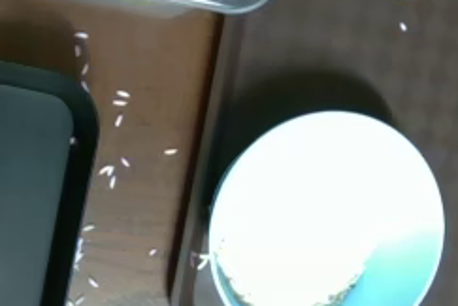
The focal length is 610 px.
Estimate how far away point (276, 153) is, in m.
0.31
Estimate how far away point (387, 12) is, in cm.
33.5
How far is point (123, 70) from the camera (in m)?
0.32
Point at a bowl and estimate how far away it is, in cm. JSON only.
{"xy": [332, 176], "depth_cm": 32.1}
